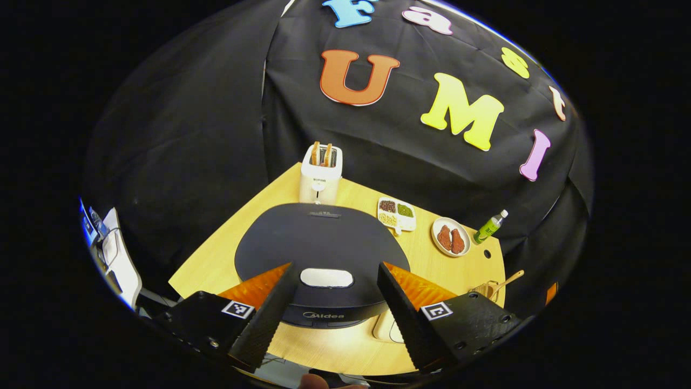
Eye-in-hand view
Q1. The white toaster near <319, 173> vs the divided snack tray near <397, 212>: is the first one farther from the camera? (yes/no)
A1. no

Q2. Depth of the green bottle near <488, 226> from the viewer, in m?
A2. 0.481 metres

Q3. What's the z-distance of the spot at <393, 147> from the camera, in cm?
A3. 65.5 centimetres

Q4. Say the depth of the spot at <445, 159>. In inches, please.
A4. 24.2 inches

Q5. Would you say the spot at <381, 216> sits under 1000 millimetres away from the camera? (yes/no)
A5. yes

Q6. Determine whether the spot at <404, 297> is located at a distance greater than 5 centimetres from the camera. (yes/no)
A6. yes

